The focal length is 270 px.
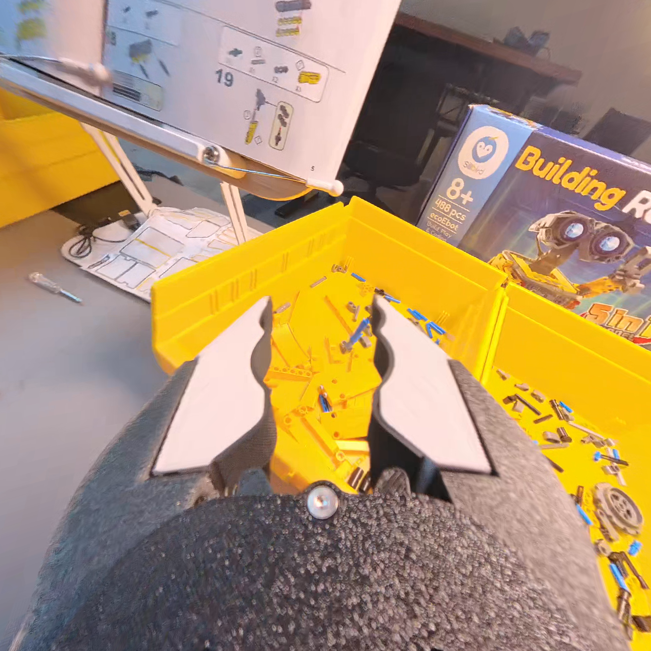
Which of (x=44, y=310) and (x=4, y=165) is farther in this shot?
(x=4, y=165)

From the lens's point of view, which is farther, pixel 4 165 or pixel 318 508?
pixel 4 165

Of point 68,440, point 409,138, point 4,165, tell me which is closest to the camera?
point 68,440

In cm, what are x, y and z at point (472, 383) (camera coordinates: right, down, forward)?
(4.4, 1.8, 8.3)

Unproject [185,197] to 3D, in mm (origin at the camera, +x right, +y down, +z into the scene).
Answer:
(-234, -213, 456)

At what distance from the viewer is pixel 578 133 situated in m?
1.862

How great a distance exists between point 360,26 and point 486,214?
21.9 centimetres

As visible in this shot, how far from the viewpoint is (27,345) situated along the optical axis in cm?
23.8

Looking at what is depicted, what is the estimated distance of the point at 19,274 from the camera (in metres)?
0.285

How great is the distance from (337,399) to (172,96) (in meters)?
0.261

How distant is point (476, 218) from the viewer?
1.013ft

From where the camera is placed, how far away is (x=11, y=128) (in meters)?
0.289

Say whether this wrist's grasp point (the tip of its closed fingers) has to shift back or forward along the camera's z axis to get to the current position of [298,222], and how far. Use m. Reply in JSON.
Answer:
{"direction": "forward", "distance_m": 0.131}

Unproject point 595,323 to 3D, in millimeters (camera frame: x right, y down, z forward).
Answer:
(281, -2, 283)

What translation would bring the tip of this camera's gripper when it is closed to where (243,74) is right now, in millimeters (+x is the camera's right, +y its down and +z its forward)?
(-51, -144, 19)

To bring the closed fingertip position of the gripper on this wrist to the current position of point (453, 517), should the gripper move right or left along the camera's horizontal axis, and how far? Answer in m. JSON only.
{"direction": "right", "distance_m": 0.023}

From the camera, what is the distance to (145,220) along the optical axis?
0.353 metres

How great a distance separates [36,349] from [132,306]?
8.2 centimetres

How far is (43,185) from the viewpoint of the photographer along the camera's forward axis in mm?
340

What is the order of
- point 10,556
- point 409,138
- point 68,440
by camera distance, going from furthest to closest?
1. point 409,138
2. point 68,440
3. point 10,556

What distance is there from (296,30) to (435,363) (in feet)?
0.674

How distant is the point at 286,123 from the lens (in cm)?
17.8

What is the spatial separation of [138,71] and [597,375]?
48.9 cm

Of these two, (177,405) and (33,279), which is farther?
(33,279)

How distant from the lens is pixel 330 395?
256 millimetres

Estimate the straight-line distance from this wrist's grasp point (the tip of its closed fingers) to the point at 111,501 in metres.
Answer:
0.118

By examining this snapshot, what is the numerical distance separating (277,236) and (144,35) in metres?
0.153
